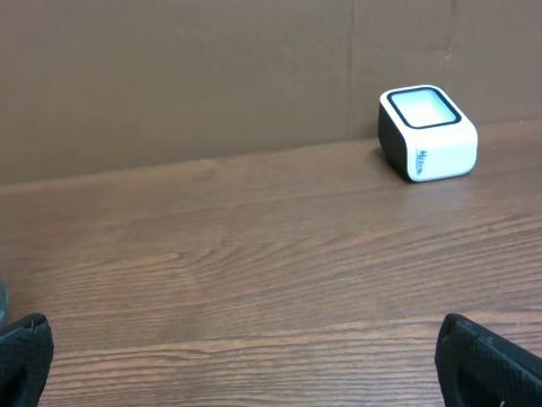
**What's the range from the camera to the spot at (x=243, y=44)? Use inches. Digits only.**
21.4

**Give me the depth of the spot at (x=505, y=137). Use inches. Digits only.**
22.8

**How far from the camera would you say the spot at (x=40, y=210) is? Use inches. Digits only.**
20.0

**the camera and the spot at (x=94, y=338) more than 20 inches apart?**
No.

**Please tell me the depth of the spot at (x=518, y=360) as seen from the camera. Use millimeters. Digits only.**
72

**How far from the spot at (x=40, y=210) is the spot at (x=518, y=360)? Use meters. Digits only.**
0.583

